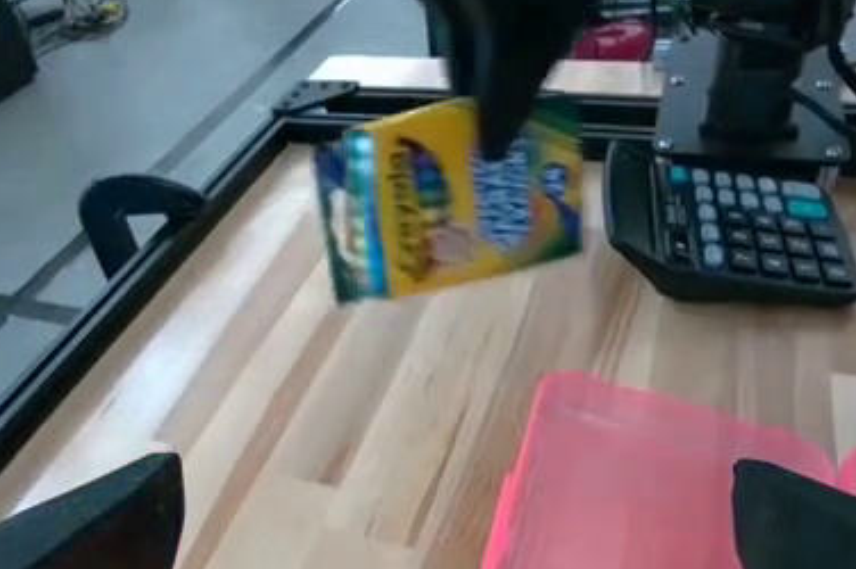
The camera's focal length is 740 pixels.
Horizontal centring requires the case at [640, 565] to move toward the left.
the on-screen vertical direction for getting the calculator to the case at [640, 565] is down
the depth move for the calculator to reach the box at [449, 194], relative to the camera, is closer
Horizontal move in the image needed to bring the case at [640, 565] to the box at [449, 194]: left.
